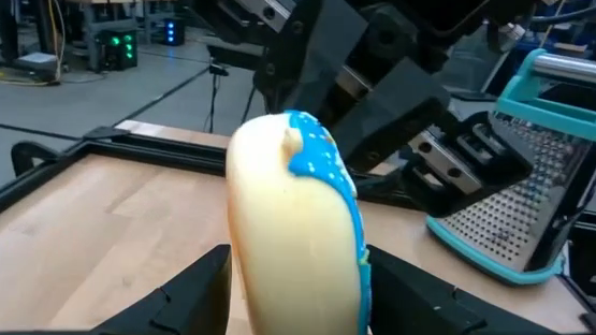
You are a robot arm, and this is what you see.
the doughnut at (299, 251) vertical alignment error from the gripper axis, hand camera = 0.6 inches up
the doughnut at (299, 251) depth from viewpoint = 3.2 inches
